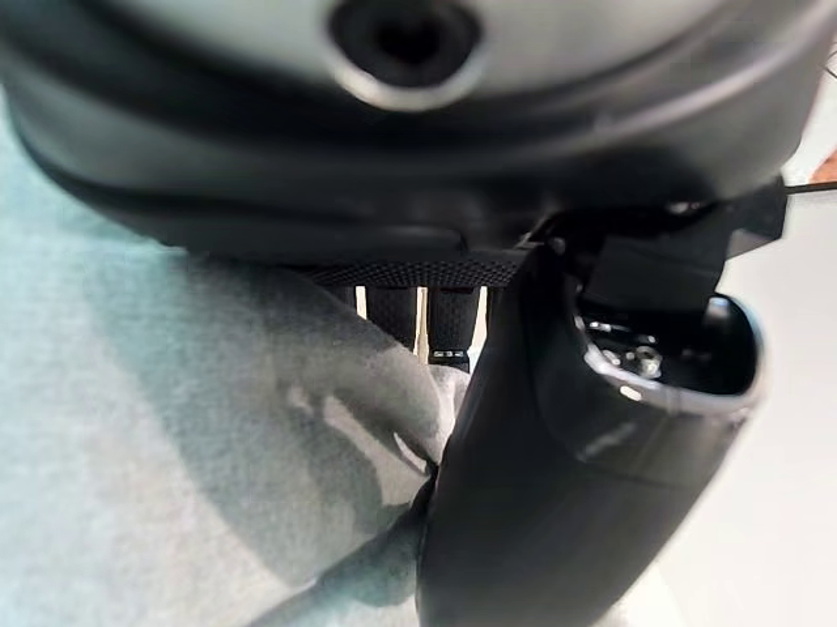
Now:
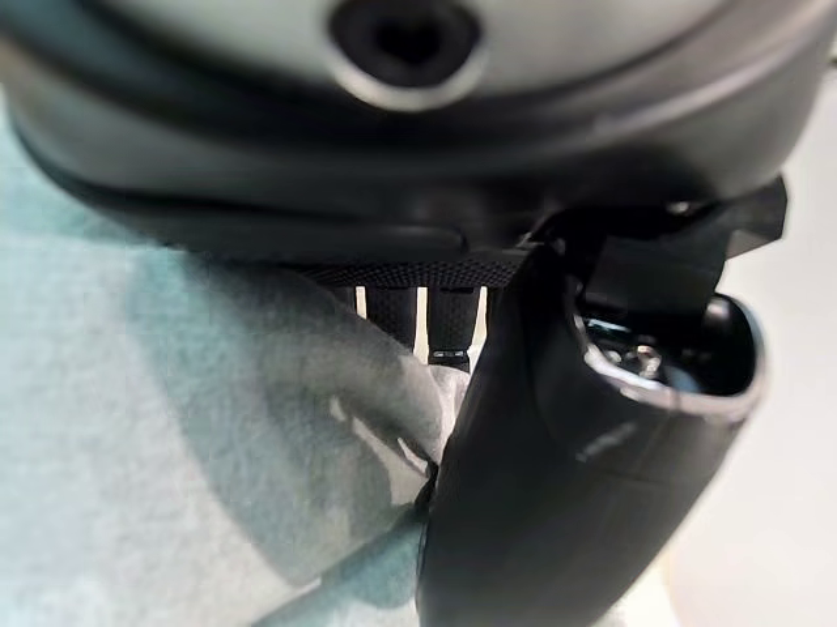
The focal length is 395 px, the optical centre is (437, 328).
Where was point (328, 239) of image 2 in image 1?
on the gripper
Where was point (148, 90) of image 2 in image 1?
on the gripper
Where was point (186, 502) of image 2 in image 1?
moved
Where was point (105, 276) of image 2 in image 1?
moved
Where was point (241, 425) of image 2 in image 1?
moved
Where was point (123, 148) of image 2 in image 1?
on the gripper
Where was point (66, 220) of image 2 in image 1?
moved
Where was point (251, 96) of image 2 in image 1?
on the gripper
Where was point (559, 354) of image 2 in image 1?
on the gripper
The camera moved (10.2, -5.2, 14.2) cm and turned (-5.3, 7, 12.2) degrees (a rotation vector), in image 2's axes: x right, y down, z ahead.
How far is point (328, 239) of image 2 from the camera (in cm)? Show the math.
Same point in image 1: it moves with the camera, so can't triangulate
Estimated depth ≈ 6.6 cm
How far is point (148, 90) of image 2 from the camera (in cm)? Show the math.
Same point in image 1: it moves with the camera, so can't triangulate
Estimated depth ≈ 4.3 cm
